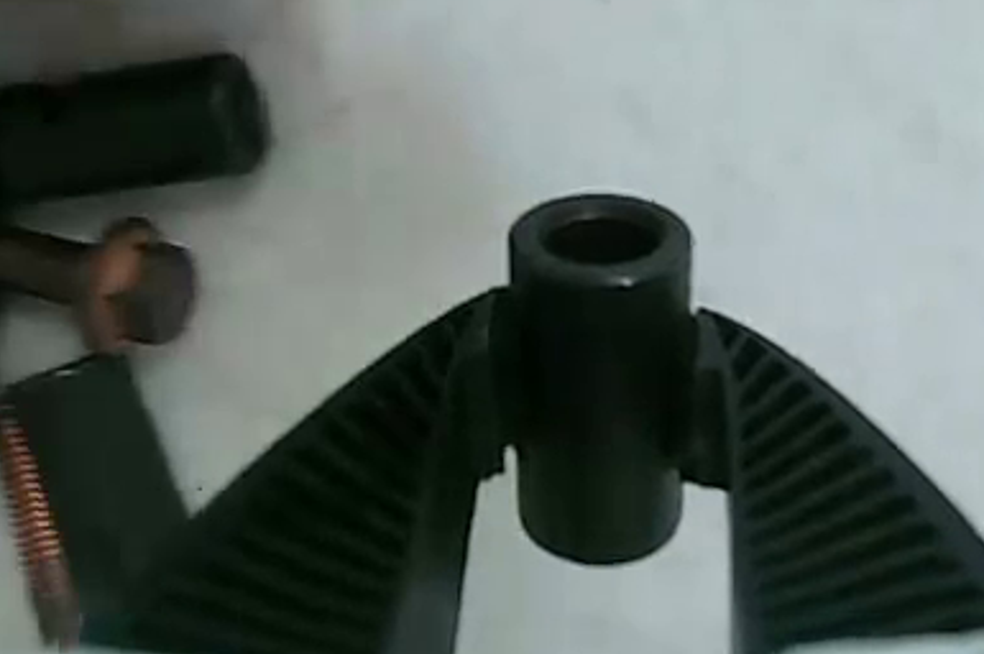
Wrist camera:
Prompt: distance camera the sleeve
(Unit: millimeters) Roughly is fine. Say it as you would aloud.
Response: One hundred twenty-one millimetres

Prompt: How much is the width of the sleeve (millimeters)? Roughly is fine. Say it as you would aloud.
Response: Eighteen millimetres

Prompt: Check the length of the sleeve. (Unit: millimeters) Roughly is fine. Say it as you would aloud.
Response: Forty-one millimetres

